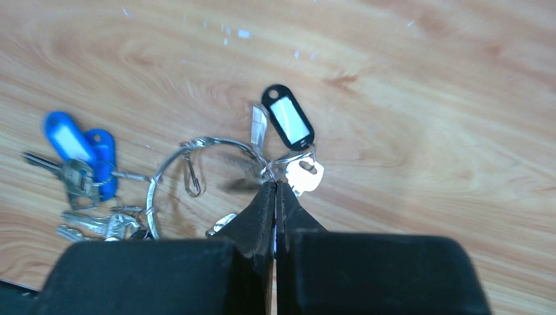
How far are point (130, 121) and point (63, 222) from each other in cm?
8.3

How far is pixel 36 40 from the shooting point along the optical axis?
18.6 centimetres

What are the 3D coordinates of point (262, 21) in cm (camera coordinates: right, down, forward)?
(-0.9, -9.1, 19.0)

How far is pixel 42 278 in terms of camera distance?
191mm

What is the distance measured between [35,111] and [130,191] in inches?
3.26

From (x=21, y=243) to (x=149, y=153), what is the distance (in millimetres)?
106

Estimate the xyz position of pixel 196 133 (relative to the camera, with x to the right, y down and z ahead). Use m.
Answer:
(-0.053, -0.015, 0.191)

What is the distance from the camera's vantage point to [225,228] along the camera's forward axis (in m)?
0.088

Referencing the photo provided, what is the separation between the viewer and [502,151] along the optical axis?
19.9cm

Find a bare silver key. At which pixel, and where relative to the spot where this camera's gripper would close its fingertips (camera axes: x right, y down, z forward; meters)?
(303, 176), offset (0.025, -0.004, 0.045)

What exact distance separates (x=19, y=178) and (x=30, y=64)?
7.7cm

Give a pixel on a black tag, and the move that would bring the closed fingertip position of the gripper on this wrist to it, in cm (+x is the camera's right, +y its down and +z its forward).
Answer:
[288, 118], offset (1.5, -4.3, 4.1)

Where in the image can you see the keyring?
[157, 177]

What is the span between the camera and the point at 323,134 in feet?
0.637

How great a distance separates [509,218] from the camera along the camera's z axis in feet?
0.657

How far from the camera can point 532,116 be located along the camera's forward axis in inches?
7.82

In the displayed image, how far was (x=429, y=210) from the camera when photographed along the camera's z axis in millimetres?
198
